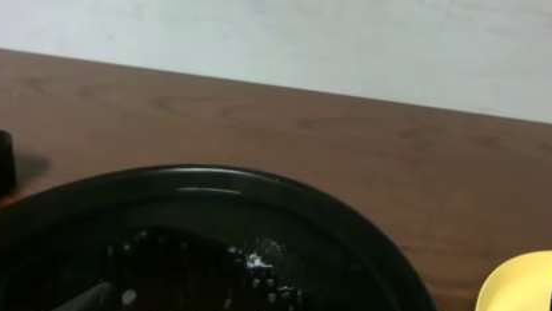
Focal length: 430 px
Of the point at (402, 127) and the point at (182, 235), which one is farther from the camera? the point at (402, 127)
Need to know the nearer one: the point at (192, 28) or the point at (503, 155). the point at (503, 155)
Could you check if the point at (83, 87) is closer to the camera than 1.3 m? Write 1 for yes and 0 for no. 1
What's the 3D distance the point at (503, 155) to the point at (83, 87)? 0.557 m
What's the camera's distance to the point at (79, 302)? 0.087 m
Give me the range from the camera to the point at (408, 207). 0.396 m
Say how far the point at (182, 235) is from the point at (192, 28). 0.374 m
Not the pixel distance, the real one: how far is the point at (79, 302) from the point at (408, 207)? 0.349 m
